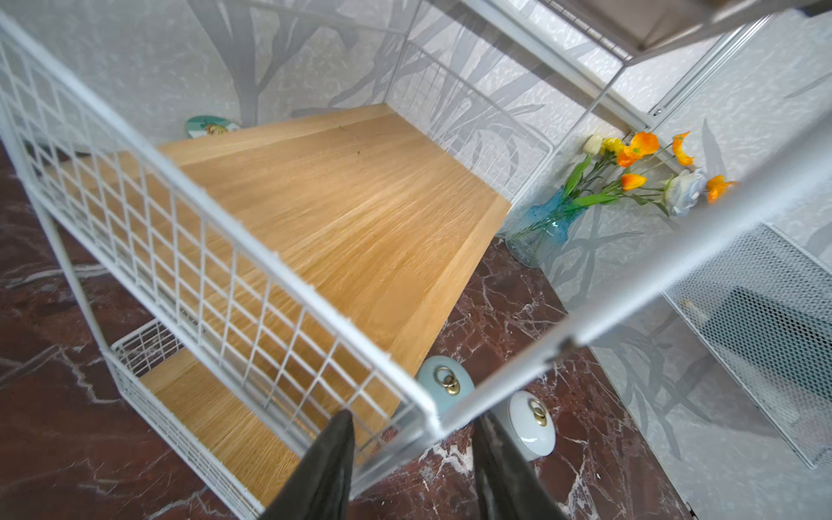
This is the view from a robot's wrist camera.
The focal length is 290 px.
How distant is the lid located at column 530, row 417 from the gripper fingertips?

34.7 cm, roughly.

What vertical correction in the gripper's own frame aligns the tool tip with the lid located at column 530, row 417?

The gripper should go 25.2 cm down.

